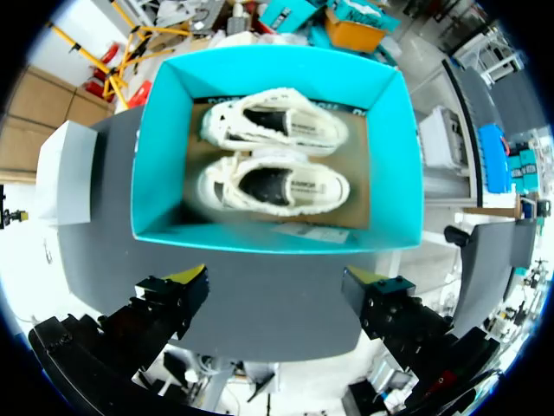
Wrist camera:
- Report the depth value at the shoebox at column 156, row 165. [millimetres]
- Maybe 242 millimetres.
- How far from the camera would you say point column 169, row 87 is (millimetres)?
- The depth is 230 millimetres.
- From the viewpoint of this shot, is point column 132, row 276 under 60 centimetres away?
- Yep.
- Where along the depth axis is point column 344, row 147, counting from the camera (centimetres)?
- The camera is 34.3 centimetres from point column 344, row 147.
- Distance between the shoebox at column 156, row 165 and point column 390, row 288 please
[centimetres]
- Just about 31.8 centimetres.
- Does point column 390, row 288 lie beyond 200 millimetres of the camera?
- Nope.
